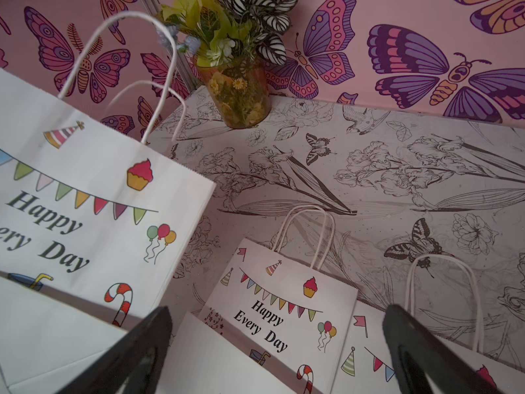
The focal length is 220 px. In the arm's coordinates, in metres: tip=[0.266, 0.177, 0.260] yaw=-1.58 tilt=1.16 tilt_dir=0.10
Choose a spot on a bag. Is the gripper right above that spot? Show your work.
Bag: at (278, 308)
Where the gripper would land: (321, 364)
Error right in the picture ≈ -0.057 m
Error up in the picture ≈ 0.063 m
Picture right, in the arm's axes = (cos(yaw), sin(yaw)) = (cos(-1.58), sin(-1.58)) = (-0.009, -1.000)
Picture up, in the arm's axes = (-sin(yaw), cos(yaw)) = (1.000, -0.009)
Move = error right * picture right + error up * picture up = -0.057 * (-0.009, -1.000) + 0.063 * (1.000, -0.009) = (0.064, 0.056) m
New position = tip + move = (0.266, 0.177) + (0.064, 0.056) = (0.330, 0.233) m
Length of the move = sqrt(0.064^2 + 0.056^2) = 0.085 m
Lined up (within 0.02 m)? 0.085 >= 0.02, so no
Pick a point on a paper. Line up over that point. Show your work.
Paper: at (206, 365)
Where the gripper would land: (321, 364)
Error right in the picture ≈ -0.150 m
Error up in the picture ≈ -0.002 m
Picture right, in the arm's axes = (cos(yaw), sin(yaw)) = (cos(-1.58), sin(-1.58)) = (-0.009, -1.000)
Picture up, in the arm's axes = (-sin(yaw), cos(yaw)) = (1.000, -0.009)
Move = error right * picture right + error up * picture up = -0.150 * (-0.009, -1.000) + (-0.002) * (1.000, -0.009) = (-0.001, 0.150) m
New position = tip + move = (0.266, 0.177) + (-0.001, 0.150) = (0.265, 0.327) m
Length of the move = sqrt((-0.001)^2 + 0.150^2) = 0.150 m
Lined up to begin with (within 0.02 m)? 0.150 >= 0.02, so no
